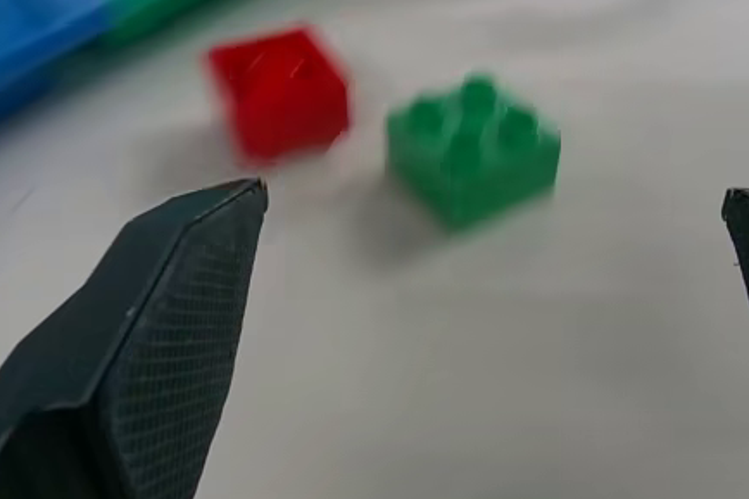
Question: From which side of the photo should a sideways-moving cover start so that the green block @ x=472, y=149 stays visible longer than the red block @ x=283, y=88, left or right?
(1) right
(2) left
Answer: 2

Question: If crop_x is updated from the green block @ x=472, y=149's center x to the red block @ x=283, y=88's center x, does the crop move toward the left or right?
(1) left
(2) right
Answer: 1

